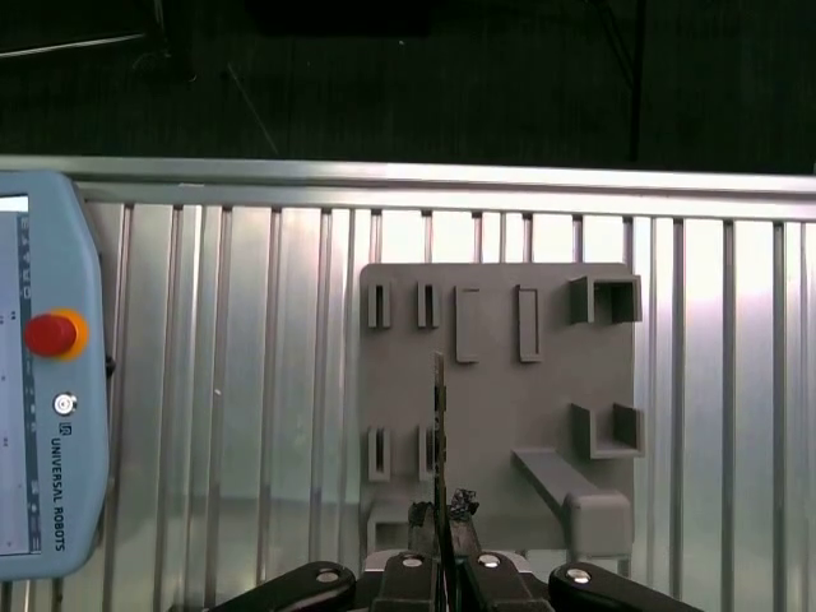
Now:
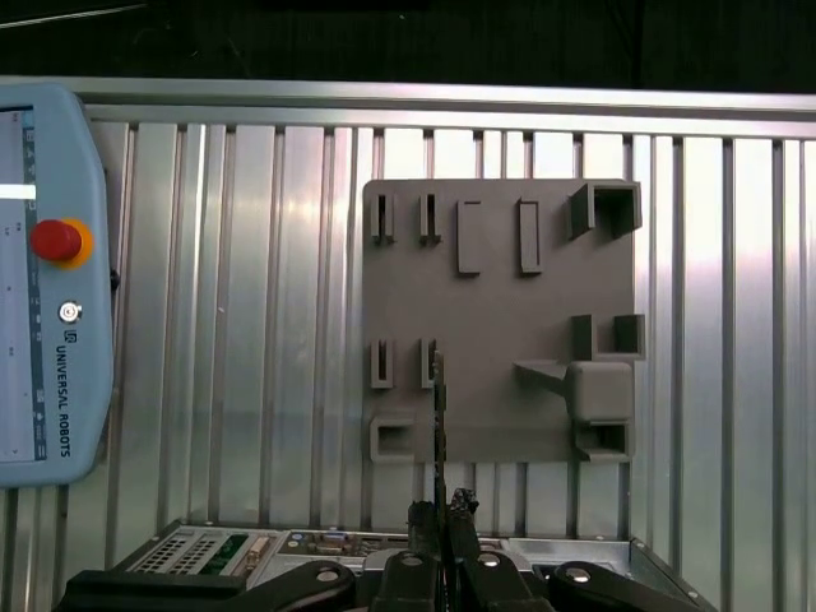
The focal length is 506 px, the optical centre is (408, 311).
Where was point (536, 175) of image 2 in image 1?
[535, 257]
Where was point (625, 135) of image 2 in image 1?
[625, 217]
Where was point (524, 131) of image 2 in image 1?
[523, 213]
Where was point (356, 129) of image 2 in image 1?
[353, 210]
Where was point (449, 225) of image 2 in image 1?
[447, 309]
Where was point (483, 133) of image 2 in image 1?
[482, 214]
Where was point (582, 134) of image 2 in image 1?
[581, 215]
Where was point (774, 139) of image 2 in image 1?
[775, 221]
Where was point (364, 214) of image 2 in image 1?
[361, 299]
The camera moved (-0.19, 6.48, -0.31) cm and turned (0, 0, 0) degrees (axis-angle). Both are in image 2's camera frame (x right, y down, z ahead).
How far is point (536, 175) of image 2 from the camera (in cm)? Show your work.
Match in image 1: (535, 257)
Lens distortion: small
With the camera's turn undone = (535, 257) rotated by (0, 0, 0) degrees = (535, 257)
Parallax in y = 257 - 175 = 82 px
Pixels from centre = 257 - 311 = -54 px
Depth = (focal length * move down - pixels from centre * move ahead) / parallax = (506 * 6.48 - (-54) * (-0.31)) / 82 = (3278.88 - 16.74) / 82 = 3262.14 / 82 = 39.8 cm
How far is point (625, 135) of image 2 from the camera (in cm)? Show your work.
Match in image 1: (625, 217)
Lens distortion: small
With the camera's turn undone = (625, 217) rotated by (0, 0, 0) degrees = (625, 217)
Parallax in y = 217 - 135 = 82 px
Pixels from centre = 217 - 311 = -94 px
Depth = (focal length * move down - pixels from centre * move ahead) / parallax = (506 * 6.48 - (-94) * (-0.31)) / 82 = (3278.88 - 29.14) / 82 = 3249.74 / 82 = 39.6 cm
